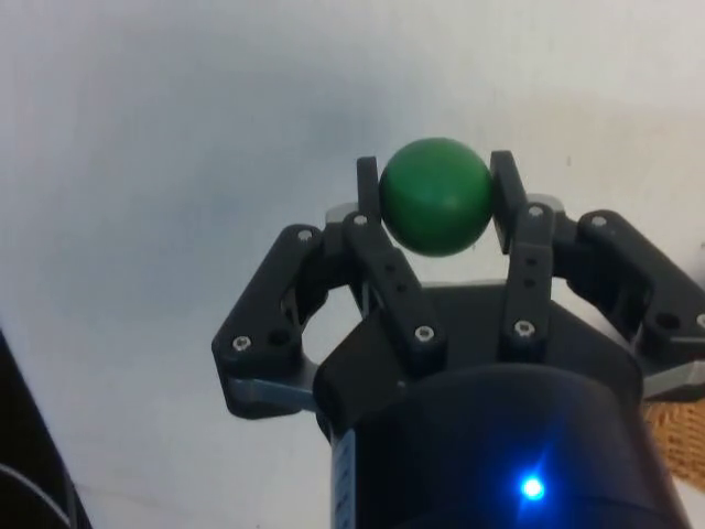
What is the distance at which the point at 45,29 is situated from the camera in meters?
0.30

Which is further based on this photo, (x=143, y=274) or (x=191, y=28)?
(x=143, y=274)

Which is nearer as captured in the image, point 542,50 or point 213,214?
point 542,50

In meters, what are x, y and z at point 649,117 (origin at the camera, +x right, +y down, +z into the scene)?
(0.141, -0.076, 0.323)

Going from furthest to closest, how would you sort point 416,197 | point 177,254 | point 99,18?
point 177,254
point 99,18
point 416,197

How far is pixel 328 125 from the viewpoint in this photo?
1.081 ft

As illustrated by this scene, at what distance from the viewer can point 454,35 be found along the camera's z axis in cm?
29.7

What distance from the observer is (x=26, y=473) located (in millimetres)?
572

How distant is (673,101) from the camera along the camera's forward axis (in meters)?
0.32

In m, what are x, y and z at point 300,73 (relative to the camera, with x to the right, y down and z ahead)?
(-0.025, -0.094, 0.311)

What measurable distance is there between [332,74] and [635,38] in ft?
0.44

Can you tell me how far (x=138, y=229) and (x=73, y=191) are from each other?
0.127ft

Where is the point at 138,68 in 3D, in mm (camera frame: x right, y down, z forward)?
(-100, -96, 312)

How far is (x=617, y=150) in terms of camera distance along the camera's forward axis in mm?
336

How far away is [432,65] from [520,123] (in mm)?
54

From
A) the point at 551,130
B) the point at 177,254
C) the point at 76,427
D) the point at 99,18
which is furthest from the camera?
the point at 76,427

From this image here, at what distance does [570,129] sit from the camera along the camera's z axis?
0.33 metres

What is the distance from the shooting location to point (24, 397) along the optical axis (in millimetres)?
493

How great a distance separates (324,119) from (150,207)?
112 mm

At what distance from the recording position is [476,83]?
312 millimetres

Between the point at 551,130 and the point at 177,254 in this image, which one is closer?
the point at 551,130

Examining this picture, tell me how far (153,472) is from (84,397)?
107mm

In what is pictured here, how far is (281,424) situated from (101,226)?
0.691 feet
